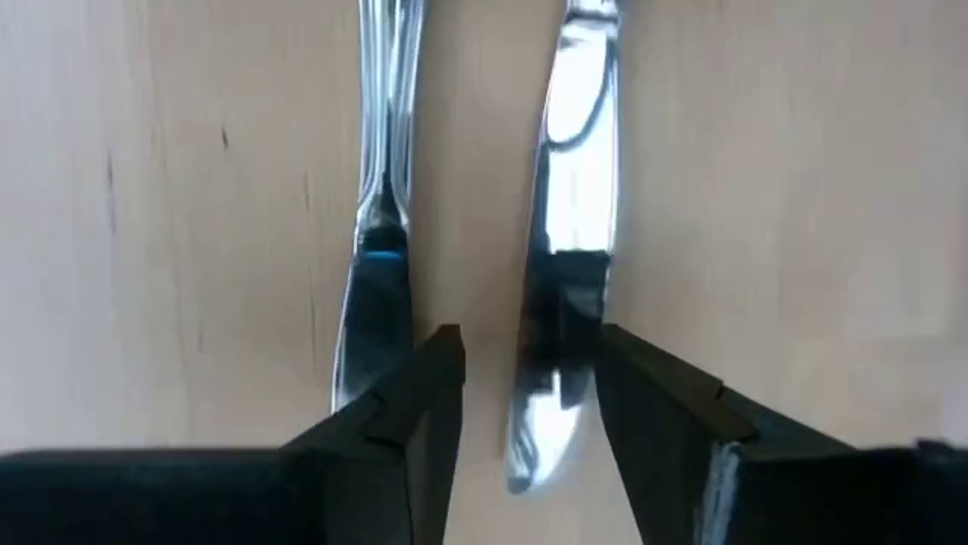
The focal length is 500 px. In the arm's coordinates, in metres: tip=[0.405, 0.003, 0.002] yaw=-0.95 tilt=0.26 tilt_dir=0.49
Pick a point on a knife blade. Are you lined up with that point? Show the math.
Knife blade: pixel (567, 303)
Spot straight below the gripper: (529, 354)
Offset right in the picture: about 0.008 m
Offset up in the picture: about 0.011 m
Picture right, in the arm's axes = (cos(yaw), sin(yaw)) = (cos(-0.95), sin(-0.95)) = (0.582, -0.813)
Picture up, in the arm's axes = (-sin(yaw), cos(yaw)) = (0.813, 0.582)
Move = offset right * picture right + offset up * picture up = 0.008 * (0.582, -0.813) + 0.011 * (0.813, 0.582) = (0.014, 0.000) m
Goal = tip + move = (0.405, 0.003) + (0.014, 0.000) = (0.419, 0.003) m
Distance to move = sqrt(0.014^2 + 0.000^2) = 0.014 m
Lined up (within 0.02 m)? 0.014 < 0.02, so yes
